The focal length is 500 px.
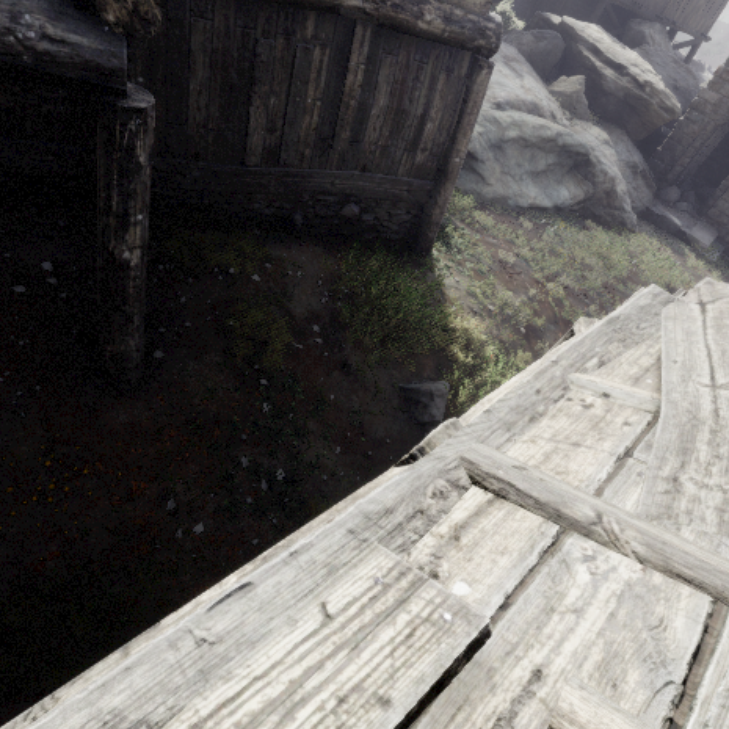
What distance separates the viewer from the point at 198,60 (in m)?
5.64

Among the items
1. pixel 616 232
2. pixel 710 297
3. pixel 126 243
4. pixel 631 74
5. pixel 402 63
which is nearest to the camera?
pixel 710 297

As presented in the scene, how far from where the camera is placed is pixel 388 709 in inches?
49.3

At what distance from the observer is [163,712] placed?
4.29ft

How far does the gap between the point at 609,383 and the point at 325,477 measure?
14.9 ft

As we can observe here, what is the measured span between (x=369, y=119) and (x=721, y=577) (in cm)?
685

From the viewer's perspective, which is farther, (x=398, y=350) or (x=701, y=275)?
(x=701, y=275)

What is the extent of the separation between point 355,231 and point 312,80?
2614 millimetres

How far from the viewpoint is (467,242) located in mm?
10208

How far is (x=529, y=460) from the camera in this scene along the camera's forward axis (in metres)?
2.09

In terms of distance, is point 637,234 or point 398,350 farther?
point 637,234

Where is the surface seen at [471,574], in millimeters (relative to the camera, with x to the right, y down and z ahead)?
(336, 646, 1625)

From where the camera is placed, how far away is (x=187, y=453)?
5957mm

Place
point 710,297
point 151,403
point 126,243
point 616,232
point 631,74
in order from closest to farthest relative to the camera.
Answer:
point 710,297 → point 126,243 → point 151,403 → point 616,232 → point 631,74

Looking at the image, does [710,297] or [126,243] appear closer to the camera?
[710,297]

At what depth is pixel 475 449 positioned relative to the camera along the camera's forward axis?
6.77 ft

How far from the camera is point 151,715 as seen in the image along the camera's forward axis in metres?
1.30

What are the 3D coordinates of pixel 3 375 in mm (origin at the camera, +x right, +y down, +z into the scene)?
(-3676, 81, 5372)

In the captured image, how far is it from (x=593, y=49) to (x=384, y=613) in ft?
77.0

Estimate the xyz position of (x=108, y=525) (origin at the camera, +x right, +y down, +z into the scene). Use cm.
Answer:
(-253, 157, 532)

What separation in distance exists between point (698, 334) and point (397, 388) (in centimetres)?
507

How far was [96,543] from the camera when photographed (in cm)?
521

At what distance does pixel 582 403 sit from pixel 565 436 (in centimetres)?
31
